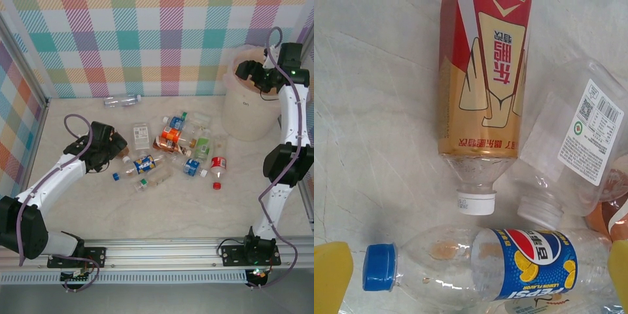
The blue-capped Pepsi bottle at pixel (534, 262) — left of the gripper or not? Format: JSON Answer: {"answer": false}
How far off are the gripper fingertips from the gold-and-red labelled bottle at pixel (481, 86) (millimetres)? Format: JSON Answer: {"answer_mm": 120}
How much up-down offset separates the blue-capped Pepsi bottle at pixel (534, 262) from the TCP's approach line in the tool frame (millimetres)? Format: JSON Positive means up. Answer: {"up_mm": -92}
